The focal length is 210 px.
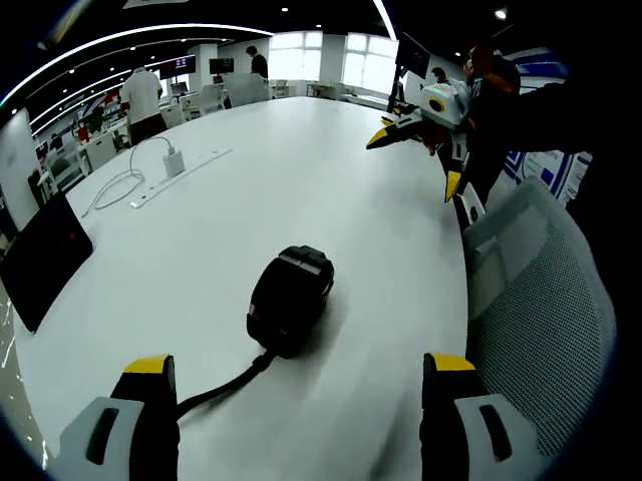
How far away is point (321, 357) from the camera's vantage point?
18.5 centimetres

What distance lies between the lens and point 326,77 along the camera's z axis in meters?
4.06

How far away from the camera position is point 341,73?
3.85m

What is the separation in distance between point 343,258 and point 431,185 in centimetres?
37.2

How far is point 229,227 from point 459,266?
35.8 centimetres

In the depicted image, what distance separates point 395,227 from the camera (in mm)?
318

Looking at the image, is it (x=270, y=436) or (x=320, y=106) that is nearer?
(x=270, y=436)

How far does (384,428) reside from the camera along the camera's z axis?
137mm

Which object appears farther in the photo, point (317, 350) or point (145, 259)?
point (145, 259)

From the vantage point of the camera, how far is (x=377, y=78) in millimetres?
3599

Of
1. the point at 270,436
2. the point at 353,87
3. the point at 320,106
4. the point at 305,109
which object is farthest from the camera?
the point at 353,87

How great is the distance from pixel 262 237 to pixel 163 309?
0.16 metres

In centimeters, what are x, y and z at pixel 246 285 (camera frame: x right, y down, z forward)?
(-6.9, 3.4, 23.1)

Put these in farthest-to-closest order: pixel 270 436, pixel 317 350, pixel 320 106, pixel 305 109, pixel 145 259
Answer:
pixel 320 106
pixel 305 109
pixel 145 259
pixel 317 350
pixel 270 436

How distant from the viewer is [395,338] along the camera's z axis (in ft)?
0.66

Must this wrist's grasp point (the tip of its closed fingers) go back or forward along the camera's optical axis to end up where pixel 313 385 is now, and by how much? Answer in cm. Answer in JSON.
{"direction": "forward", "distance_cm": 5.0}

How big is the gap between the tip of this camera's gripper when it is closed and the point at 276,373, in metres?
0.08

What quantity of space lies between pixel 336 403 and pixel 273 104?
4.810 ft

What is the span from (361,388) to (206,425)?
0.15 metres

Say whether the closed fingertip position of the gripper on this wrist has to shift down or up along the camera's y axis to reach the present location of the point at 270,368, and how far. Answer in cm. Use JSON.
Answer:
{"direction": "down", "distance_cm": 4.5}

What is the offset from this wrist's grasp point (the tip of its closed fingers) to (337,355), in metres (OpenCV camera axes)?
(0.025, 0.037, 0.071)

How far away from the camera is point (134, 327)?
0.576 ft

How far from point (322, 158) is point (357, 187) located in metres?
0.15

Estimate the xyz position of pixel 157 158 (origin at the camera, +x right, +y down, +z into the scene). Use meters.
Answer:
(-0.461, -0.295, 0.487)

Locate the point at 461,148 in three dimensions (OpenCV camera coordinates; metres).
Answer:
(0.228, -0.157, 0.225)

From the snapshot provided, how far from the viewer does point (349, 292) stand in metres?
0.23

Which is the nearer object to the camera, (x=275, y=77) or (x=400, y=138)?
(x=400, y=138)
